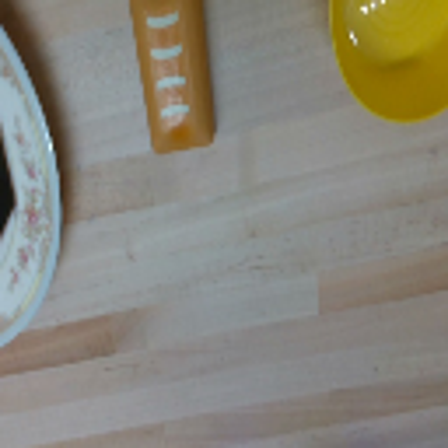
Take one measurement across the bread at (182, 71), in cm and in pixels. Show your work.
True span: about 4.7 cm
Opposite edges: (141, 78), (207, 68)
Span in the image = sqrt((207 - 141)^2 + (78 - 68)^2) = 67 px
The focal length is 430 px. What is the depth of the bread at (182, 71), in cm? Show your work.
Depth = focal length * true span / span in the image = 430 * 4.7 / 67 = 30.2 cm
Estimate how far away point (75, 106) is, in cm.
34.2
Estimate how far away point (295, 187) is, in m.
0.36
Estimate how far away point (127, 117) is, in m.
0.34
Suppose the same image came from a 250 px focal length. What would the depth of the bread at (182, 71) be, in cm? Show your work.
Depth = focal length * true span / span in the image = 250 * 4.7 / 67 = 17.5 cm
